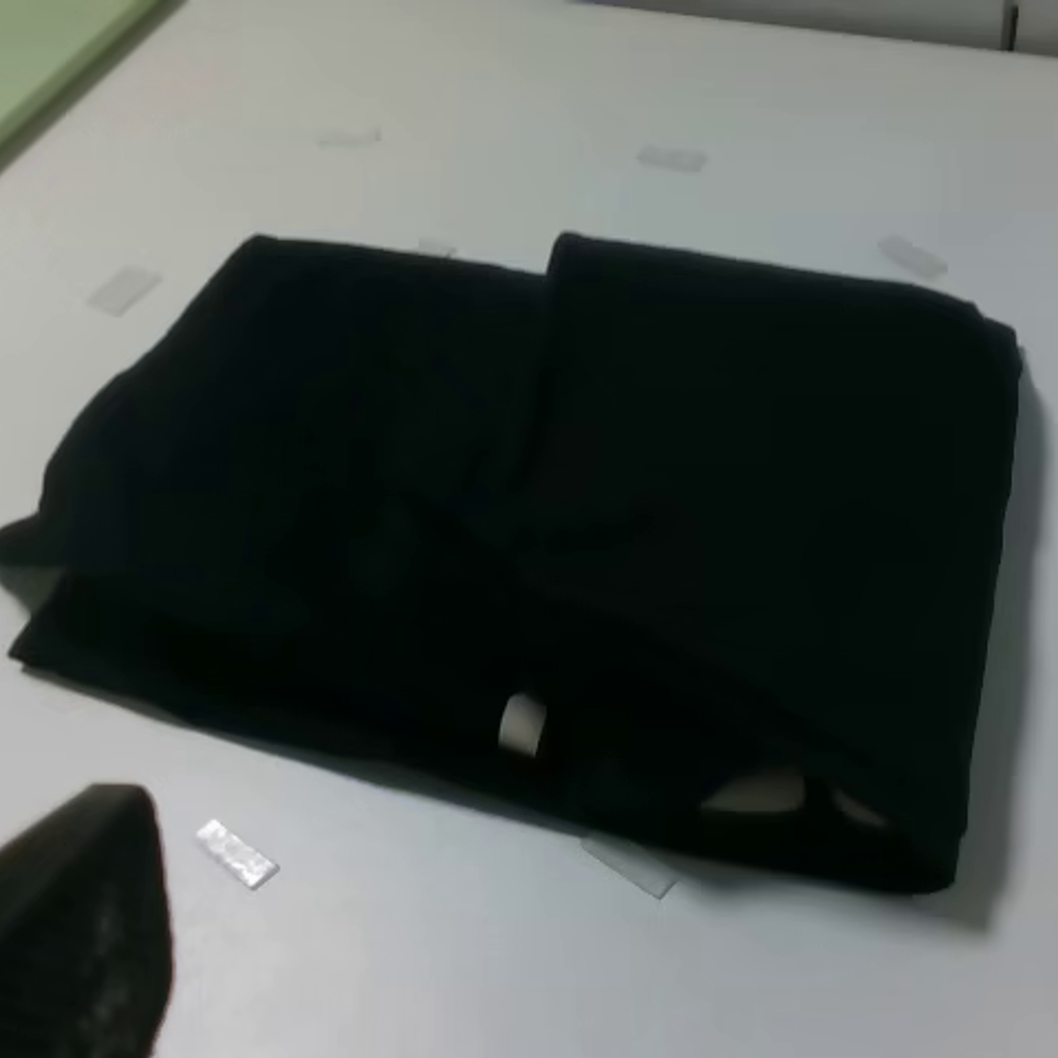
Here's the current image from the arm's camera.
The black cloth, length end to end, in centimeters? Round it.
32 cm

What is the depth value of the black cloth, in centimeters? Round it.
44 cm

